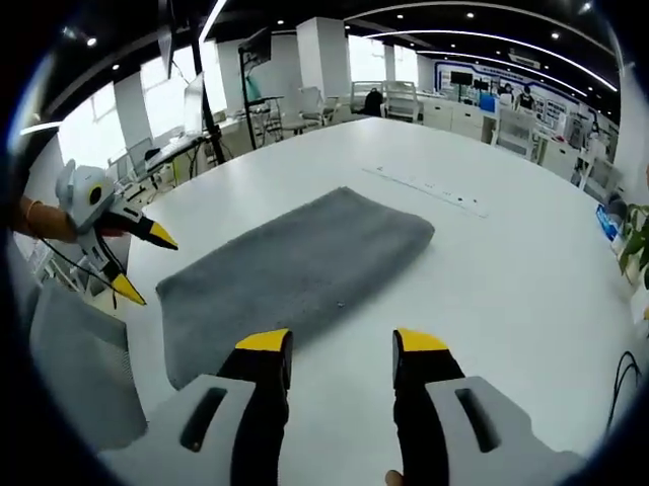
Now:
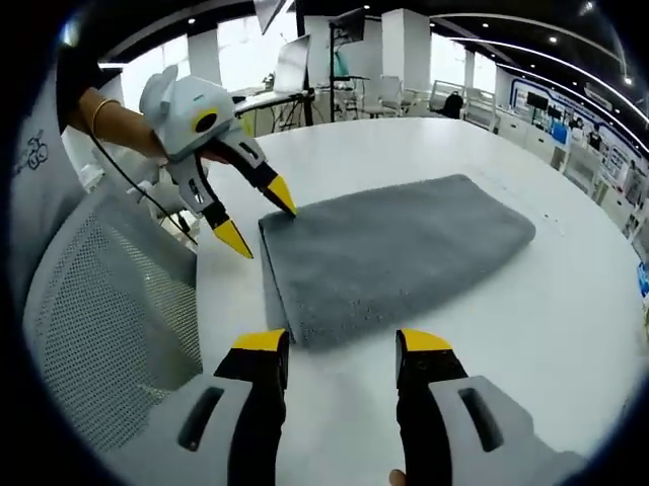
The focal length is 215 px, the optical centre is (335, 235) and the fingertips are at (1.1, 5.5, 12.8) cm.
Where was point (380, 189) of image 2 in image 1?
[261, 227]
